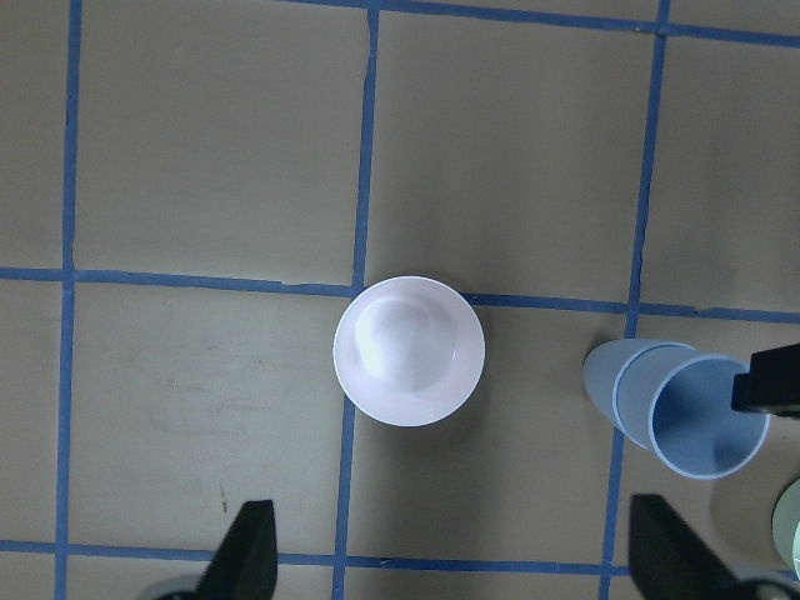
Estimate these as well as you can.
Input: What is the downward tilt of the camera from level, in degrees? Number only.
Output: 85
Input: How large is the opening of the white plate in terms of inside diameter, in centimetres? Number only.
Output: 11.3
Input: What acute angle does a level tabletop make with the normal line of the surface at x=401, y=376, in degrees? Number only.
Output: 89
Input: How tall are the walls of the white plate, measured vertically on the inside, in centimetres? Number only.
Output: 3.9
